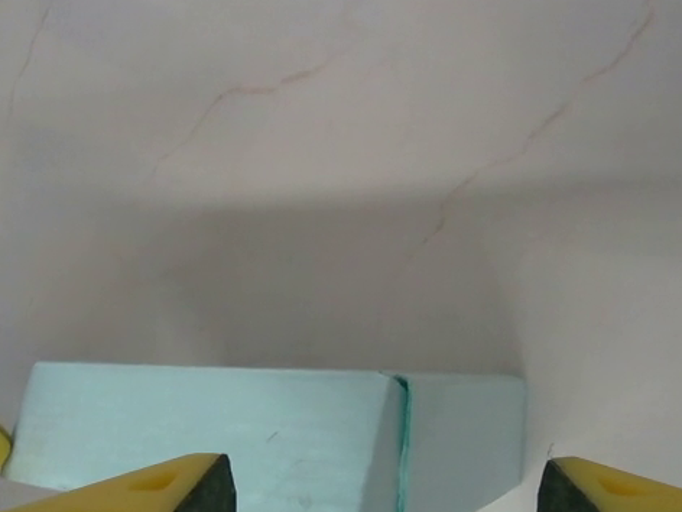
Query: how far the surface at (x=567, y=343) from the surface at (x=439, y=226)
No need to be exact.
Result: 7 cm
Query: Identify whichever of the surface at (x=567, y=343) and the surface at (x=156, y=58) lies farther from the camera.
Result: The surface at (x=156, y=58)
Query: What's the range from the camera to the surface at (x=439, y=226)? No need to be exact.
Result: 24 cm
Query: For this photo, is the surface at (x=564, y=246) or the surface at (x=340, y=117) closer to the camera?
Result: The surface at (x=564, y=246)
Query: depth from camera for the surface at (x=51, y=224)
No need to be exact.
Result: 40 cm
